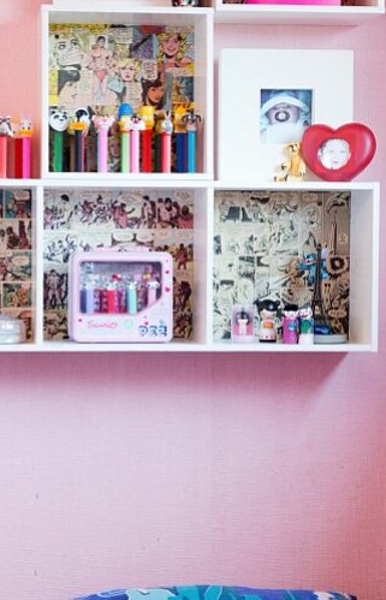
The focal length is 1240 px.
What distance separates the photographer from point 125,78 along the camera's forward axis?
8.39 feet

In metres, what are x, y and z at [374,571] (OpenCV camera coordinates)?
(0.39, 0.58, 2.69)

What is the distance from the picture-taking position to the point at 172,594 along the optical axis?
2392 millimetres

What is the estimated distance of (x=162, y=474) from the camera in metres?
2.62

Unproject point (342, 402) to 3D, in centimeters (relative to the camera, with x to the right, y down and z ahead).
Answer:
(32, 22, 268)

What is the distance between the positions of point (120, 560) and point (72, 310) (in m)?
0.56

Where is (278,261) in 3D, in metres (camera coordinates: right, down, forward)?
(0.18, -0.08, 2.64)

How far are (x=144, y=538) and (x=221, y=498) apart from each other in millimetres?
183

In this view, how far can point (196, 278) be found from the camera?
2569 mm

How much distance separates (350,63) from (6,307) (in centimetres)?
87

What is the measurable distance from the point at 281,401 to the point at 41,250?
63cm

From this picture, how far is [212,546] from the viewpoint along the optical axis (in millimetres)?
2638

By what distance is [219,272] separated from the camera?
2617 millimetres

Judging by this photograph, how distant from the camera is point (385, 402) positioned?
2.70 metres

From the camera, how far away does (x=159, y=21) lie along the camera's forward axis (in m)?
2.52

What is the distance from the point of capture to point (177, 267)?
260 centimetres

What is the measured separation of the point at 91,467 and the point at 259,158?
28.7 inches

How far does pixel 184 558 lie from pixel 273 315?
0.55 m
